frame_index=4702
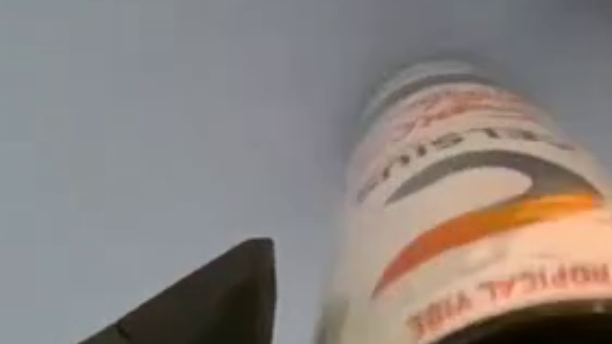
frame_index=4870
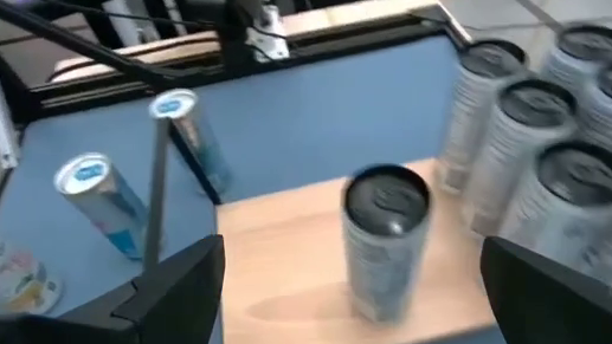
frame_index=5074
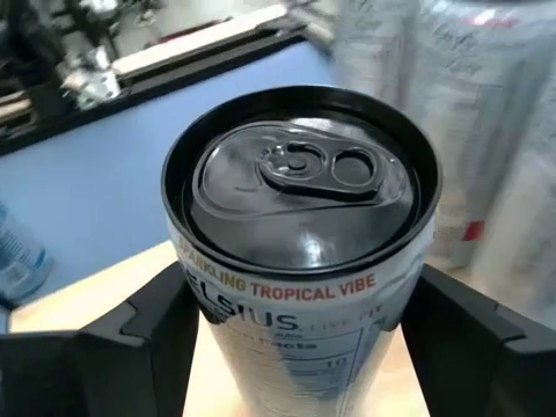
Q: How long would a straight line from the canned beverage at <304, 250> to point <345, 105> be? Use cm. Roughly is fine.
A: 4 centimetres
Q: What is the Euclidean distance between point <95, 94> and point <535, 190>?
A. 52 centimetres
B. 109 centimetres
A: A
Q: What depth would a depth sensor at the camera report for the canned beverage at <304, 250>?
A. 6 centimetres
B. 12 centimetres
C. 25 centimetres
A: A
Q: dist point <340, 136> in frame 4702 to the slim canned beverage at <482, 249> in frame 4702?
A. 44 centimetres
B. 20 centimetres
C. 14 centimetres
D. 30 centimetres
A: C
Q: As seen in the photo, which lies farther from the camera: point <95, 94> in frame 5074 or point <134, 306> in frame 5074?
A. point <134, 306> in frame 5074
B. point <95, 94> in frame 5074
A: B
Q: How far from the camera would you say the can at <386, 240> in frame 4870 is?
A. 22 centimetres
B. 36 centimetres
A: A
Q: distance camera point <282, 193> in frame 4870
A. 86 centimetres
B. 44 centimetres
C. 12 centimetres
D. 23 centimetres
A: B
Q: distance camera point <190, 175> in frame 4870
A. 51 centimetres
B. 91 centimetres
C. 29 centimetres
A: A
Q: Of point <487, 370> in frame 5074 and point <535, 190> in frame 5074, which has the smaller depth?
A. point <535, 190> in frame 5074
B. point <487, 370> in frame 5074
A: B
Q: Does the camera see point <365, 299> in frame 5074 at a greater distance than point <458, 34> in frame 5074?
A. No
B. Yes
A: A
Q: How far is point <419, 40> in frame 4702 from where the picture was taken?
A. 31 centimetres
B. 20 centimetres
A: B
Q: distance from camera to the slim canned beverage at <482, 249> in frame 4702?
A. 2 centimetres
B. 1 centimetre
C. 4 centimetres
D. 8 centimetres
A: D
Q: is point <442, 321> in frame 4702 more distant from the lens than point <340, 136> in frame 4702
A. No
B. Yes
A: A
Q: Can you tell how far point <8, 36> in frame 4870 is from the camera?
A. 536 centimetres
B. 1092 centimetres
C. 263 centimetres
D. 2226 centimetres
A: C
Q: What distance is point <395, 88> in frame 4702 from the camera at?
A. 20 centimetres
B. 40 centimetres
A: A
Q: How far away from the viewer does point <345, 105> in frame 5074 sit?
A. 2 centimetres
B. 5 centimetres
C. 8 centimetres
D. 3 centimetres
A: C
